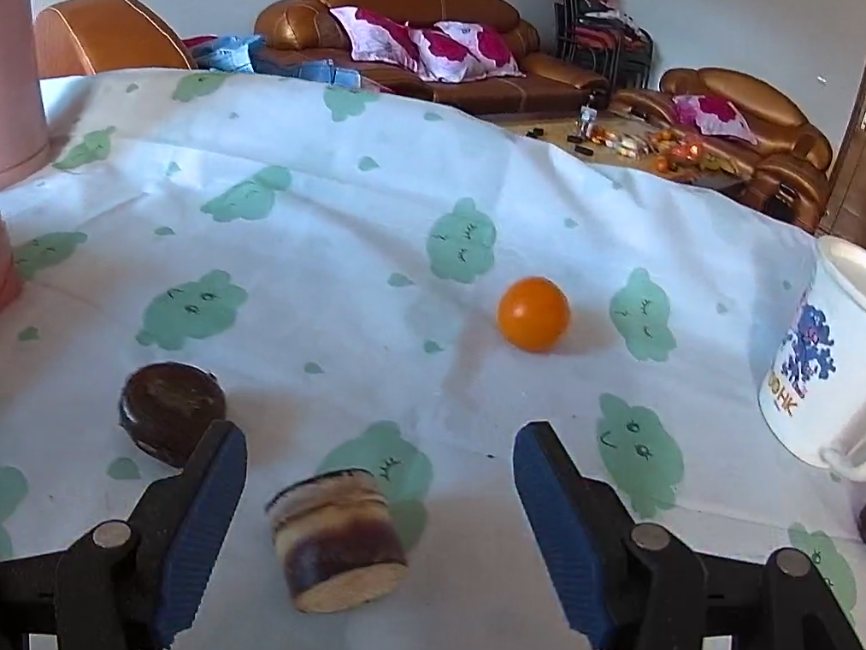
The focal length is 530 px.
Which direction, as seen by the camera, would carry the orange near (534, 315) away from the dark brown round fruit near (173, 411) rather than toward it: right or left?
(a) left
(b) right
(b)
Pulling the dark brown round fruit near (173, 411) toward the side edge of the photo it's farthest from: right or left?
(a) right
(b) left
(a)
